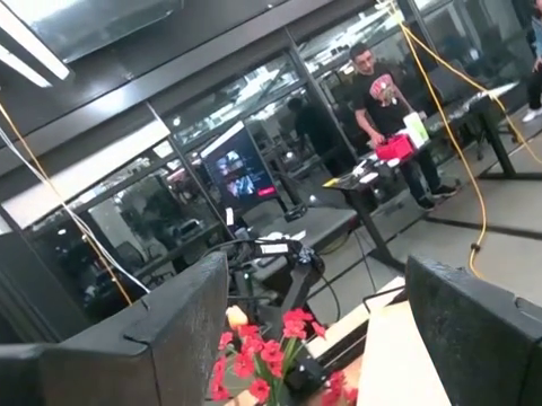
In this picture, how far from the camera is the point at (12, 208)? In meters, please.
approximately 3.12 meters
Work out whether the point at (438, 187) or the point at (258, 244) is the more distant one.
the point at (438, 187)
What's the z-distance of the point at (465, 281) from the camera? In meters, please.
approximately 0.08 meters
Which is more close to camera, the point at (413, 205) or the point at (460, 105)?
the point at (460, 105)
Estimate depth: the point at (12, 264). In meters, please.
approximately 2.53 meters
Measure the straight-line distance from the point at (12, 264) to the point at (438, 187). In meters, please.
approximately 3.57 meters
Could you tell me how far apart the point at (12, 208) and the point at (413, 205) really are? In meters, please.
approximately 3.61 meters
